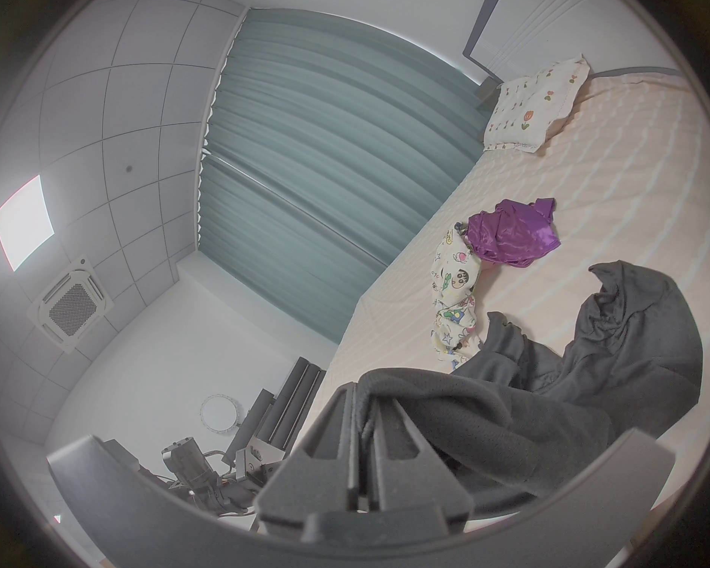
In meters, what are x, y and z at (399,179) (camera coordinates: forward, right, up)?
(1.436, 0.356, 0.843)

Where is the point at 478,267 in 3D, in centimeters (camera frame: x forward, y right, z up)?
(38.7, 27.5, 3.6)

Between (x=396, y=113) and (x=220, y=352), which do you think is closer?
(x=396, y=113)

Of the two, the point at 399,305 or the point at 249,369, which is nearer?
the point at 399,305

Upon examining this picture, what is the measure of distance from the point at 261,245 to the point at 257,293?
92.1cm

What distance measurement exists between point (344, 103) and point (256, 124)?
88.6 centimetres

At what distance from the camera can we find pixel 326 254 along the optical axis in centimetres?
206.9

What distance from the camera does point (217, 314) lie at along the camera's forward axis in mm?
2593

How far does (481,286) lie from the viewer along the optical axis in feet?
1.439

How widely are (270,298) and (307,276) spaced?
908 millimetres

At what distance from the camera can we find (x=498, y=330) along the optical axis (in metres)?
0.269

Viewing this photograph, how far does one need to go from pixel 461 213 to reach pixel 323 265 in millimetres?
1620

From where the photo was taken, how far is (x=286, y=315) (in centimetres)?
287.0

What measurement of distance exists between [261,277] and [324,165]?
5.789ft

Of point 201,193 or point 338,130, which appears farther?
point 201,193

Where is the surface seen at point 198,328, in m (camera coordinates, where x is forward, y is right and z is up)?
(2.336, -2.284, -0.655)

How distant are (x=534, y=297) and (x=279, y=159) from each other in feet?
6.701

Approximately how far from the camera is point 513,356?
0.703ft

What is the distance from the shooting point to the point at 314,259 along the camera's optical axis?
2156 millimetres

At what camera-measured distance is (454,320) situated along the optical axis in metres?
0.387

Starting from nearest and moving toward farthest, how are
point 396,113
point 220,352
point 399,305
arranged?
point 399,305 < point 396,113 < point 220,352

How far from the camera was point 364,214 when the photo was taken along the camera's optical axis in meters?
1.693

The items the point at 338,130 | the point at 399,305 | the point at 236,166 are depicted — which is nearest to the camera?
the point at 399,305
